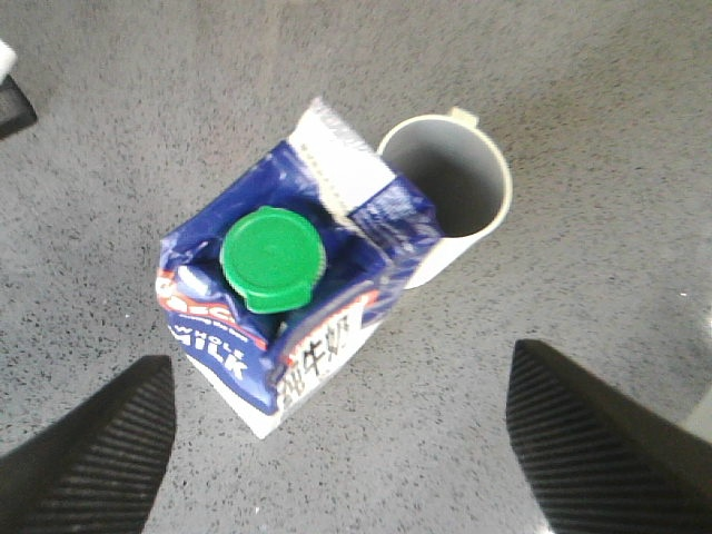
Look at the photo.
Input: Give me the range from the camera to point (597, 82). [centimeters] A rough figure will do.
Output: 50 cm
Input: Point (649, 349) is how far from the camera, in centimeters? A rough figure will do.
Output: 41 cm
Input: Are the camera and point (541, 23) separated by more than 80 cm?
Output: nope
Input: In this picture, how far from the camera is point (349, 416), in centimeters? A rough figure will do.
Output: 36 cm
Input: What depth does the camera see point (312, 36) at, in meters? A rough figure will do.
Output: 0.47 m
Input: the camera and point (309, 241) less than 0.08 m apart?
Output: nope
